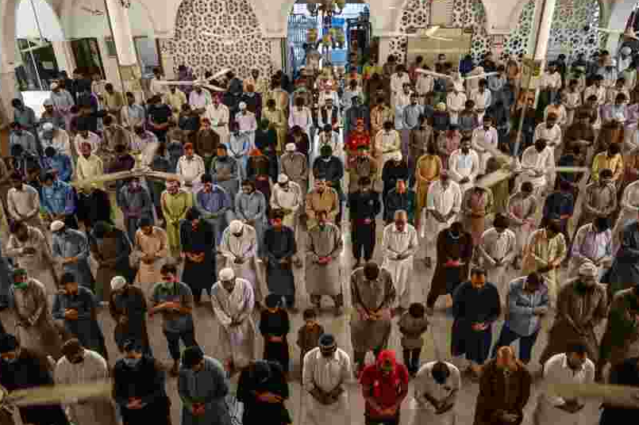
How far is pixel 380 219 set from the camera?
9.18 m

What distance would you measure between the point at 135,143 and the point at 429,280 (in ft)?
14.3

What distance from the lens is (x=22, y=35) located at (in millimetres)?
17895

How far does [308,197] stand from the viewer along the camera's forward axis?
23.6ft

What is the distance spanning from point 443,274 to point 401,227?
799mm

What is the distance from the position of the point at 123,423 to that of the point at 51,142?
7060 millimetres

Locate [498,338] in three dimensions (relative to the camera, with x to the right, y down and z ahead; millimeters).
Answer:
(1924, 1358, 5919)

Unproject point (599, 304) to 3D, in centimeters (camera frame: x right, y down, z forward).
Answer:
(265, 87, 522)

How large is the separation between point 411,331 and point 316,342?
0.91m

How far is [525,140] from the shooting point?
35.6 feet

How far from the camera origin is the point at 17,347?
4576mm

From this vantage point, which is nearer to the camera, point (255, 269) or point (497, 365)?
point (497, 365)

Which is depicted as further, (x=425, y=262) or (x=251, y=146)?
(x=251, y=146)

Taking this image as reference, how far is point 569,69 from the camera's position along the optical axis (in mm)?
14363

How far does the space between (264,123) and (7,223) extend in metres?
4.24

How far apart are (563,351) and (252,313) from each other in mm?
3227

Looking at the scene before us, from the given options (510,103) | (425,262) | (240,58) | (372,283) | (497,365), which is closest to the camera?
(497,365)

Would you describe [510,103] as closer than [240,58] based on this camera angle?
Yes

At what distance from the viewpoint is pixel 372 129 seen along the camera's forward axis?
418 inches

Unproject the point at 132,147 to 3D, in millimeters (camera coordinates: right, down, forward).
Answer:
(-2973, -1030, 8846)

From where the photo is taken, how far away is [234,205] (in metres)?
7.68

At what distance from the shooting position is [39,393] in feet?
8.06

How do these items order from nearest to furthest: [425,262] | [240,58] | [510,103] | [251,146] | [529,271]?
1. [529,271]
2. [425,262]
3. [251,146]
4. [510,103]
5. [240,58]
